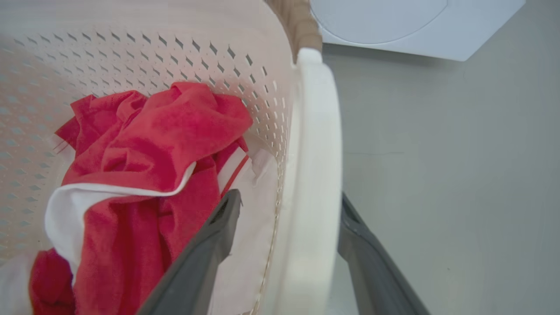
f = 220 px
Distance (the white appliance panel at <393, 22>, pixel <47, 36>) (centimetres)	25
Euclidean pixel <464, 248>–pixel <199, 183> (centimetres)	21
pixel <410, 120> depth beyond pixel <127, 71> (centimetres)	5
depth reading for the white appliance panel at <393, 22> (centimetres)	16
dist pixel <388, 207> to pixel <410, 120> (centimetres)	9
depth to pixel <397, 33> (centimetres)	17
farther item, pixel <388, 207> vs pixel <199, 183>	pixel <388, 207>
